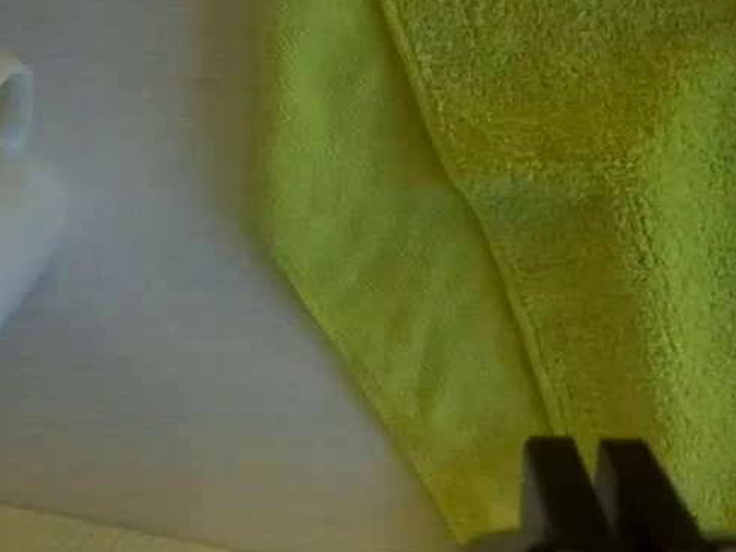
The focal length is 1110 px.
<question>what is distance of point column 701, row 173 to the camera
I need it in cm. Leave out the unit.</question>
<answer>38.5</answer>
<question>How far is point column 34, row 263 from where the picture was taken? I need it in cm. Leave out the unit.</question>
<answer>38.2</answer>
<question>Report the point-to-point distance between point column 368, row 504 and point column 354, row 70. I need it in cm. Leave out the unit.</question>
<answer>17.3</answer>
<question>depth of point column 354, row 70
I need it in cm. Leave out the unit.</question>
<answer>39.0</answer>
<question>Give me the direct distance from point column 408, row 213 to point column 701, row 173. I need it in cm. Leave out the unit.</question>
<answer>10.3</answer>
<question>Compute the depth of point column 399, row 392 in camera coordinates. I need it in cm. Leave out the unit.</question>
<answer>42.5</answer>
